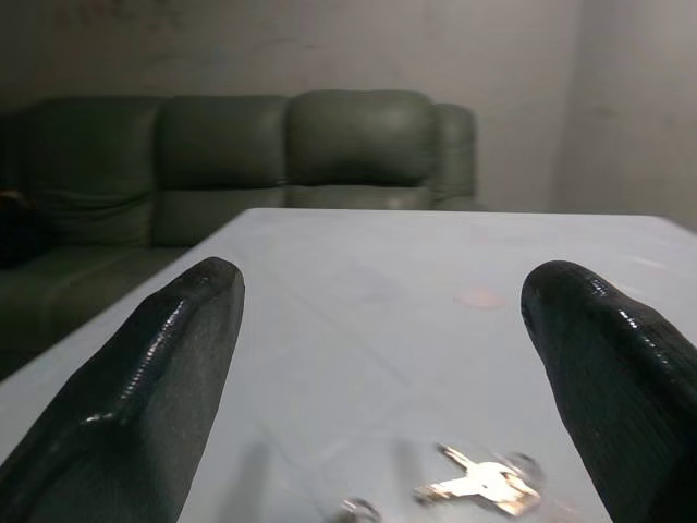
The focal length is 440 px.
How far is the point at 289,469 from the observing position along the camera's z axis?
0.787ft

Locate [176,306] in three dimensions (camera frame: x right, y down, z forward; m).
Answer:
(-0.028, 0.008, 0.073)

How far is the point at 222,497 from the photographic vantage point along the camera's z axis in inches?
8.78

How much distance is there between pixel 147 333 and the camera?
66mm

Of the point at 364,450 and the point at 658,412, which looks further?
the point at 364,450

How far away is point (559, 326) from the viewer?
0.283 feet

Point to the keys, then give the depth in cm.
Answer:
(486,478), 23.2 cm

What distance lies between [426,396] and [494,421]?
4.6 centimetres

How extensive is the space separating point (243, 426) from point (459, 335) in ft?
0.630

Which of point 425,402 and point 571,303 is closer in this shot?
point 571,303

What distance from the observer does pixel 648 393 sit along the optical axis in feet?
0.205

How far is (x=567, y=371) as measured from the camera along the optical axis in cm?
8.3

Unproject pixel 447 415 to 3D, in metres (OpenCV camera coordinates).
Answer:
(0.063, 0.100, 0.279)

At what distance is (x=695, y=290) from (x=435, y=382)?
34.6 cm

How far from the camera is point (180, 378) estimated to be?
67 mm

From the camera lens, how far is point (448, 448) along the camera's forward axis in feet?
0.830

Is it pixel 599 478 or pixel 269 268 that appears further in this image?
pixel 269 268

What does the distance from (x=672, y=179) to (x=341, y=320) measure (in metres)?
0.950
